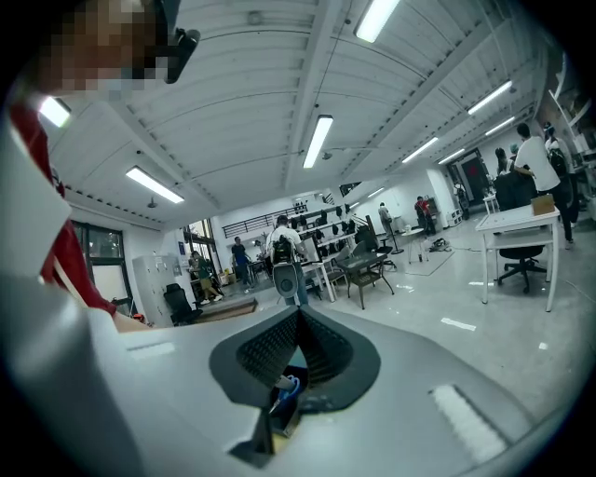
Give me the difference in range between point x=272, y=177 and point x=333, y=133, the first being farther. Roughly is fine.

3 ft more distance.

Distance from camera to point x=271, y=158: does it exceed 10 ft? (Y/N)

N

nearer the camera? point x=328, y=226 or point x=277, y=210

I'd say point x=328, y=226.

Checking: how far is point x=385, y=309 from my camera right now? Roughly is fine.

Roughly 5 ft from the viewpoint.

